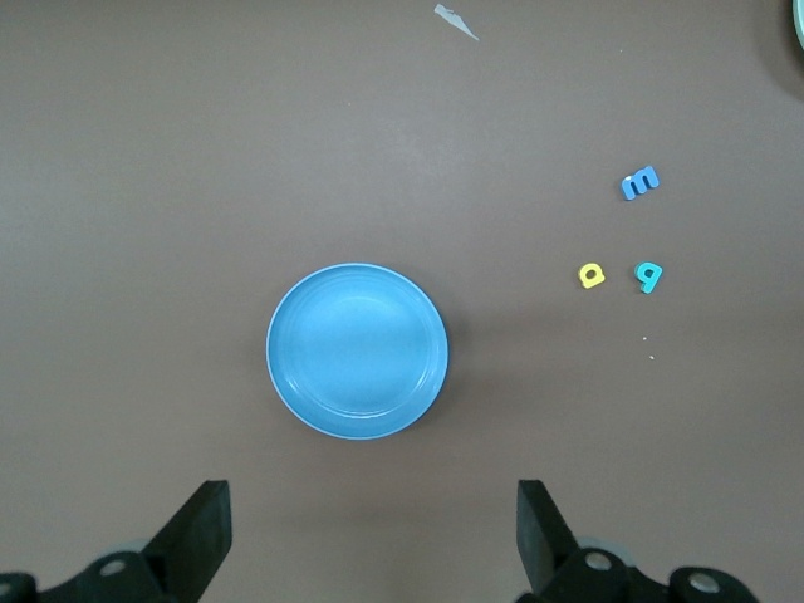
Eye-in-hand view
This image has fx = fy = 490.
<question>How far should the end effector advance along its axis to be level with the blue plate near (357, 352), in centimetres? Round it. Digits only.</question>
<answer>38</answer>
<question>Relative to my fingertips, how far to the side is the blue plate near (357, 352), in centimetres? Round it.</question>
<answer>4 left</answer>
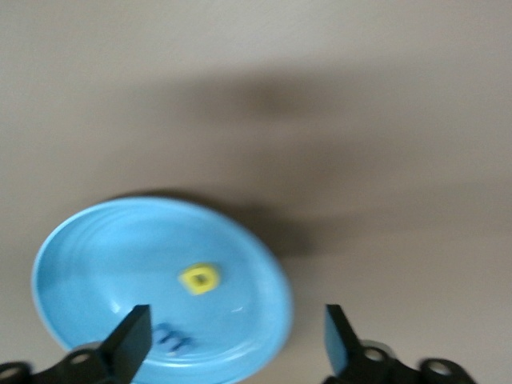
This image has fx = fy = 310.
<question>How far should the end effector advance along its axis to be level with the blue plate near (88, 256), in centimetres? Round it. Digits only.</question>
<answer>7</answer>
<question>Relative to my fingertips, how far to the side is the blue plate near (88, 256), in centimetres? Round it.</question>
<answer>12 left</answer>
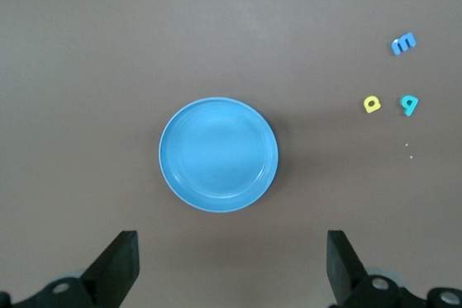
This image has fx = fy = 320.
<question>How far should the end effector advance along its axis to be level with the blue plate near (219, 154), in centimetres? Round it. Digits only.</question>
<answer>38</answer>
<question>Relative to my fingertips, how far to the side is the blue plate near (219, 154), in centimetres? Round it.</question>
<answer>5 left</answer>
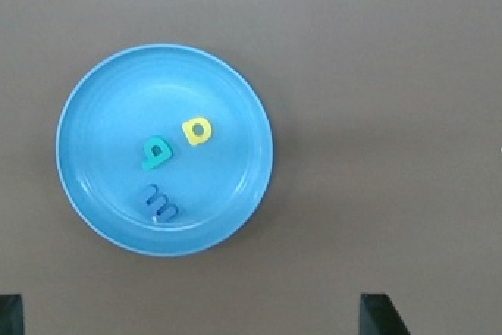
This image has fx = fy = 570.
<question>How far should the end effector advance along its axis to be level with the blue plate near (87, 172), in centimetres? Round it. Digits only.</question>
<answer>36</answer>
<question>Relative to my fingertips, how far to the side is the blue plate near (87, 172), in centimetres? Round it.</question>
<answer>12 left</answer>
